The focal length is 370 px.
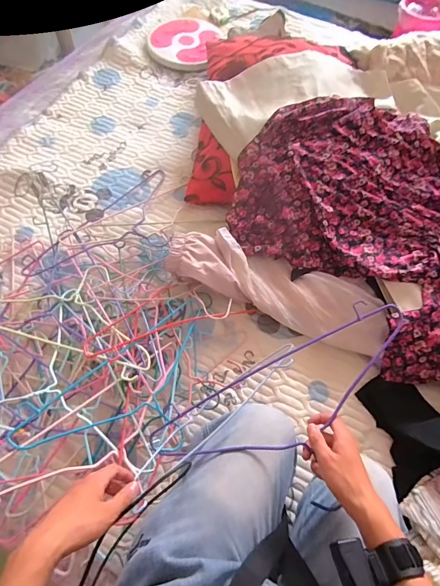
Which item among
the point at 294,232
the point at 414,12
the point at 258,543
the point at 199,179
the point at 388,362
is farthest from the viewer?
the point at 414,12

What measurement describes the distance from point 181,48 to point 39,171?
662mm

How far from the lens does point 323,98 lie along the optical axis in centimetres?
88.9

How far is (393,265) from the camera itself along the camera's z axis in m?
0.74

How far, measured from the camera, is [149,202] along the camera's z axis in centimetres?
92.4

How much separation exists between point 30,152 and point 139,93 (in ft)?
1.27

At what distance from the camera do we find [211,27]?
4.185 feet

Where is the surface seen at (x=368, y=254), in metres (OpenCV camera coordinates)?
(0.309, -0.081, 0.761)

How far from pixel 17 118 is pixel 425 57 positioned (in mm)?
1223

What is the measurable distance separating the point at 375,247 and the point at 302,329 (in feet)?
0.76

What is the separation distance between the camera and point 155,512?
19.85 inches

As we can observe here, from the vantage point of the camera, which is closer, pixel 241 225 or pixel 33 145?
pixel 241 225

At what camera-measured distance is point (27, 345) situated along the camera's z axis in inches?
28.26

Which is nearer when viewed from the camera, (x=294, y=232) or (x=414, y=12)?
(x=294, y=232)

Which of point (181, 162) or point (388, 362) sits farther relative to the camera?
point (181, 162)

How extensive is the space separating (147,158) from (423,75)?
0.87 m

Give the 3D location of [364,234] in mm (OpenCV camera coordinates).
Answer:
(316, -128, 801)

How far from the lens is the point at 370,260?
747 mm

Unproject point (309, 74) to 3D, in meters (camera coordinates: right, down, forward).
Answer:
(0.226, -0.552, 0.924)

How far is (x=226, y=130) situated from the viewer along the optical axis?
2.923 feet

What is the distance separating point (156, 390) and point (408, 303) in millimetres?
520

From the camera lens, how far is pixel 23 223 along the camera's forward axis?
0.88 meters

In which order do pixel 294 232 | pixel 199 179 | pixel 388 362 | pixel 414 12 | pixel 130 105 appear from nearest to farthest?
pixel 388 362 → pixel 294 232 → pixel 199 179 → pixel 130 105 → pixel 414 12
